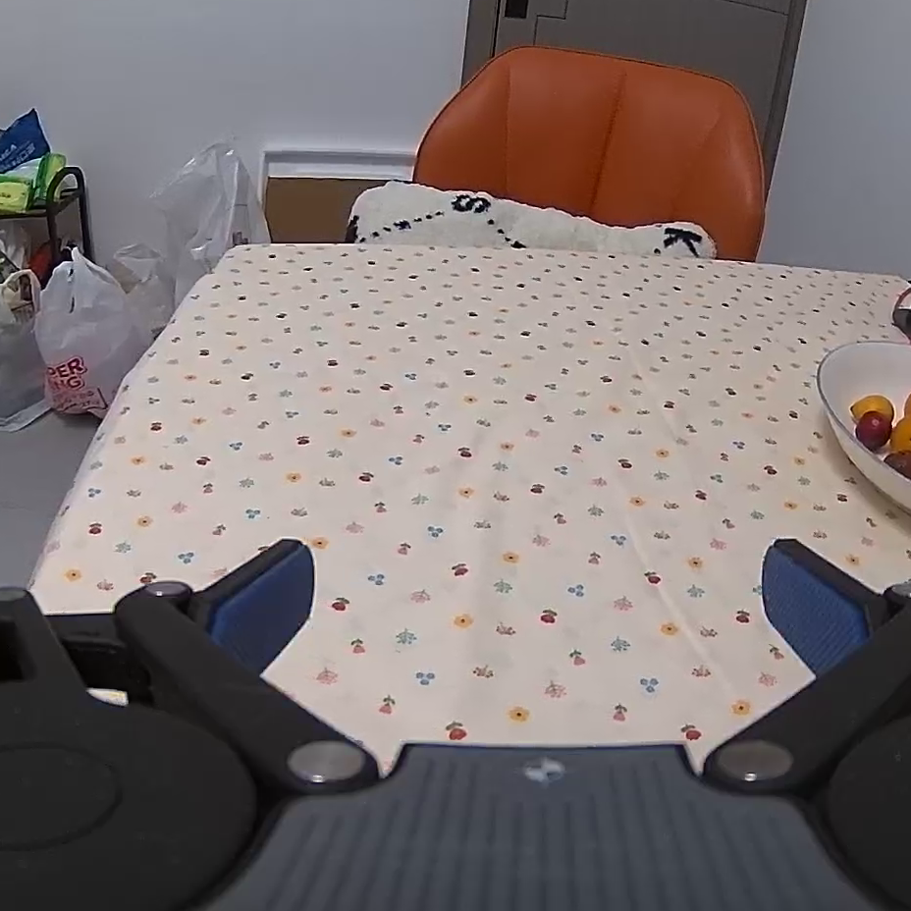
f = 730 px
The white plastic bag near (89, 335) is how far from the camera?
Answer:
The z-distance from the camera to the white plastic bag near (89, 335) is 134.5 centimetres.
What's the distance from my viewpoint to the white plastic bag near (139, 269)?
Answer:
The camera is separated from the white plastic bag near (139, 269) by 159.4 centimetres.
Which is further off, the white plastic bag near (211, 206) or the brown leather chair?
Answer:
Looking at the white plastic bag near (211, 206) and the brown leather chair, the one further back is the white plastic bag.
